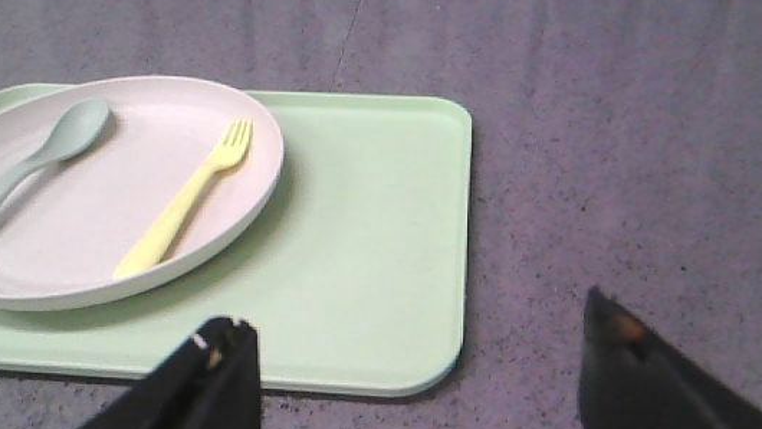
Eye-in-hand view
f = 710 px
Q1. To separate the fork at (227,154) from the gripper, is it good advice to move the fork at (227,154) toward the camera image's left?
A1. yes

Q2. Would a small leftward step of the gripper, as seen by the wrist camera, shrink its side-to-side gap to the fork at (227,154)?
A2. yes

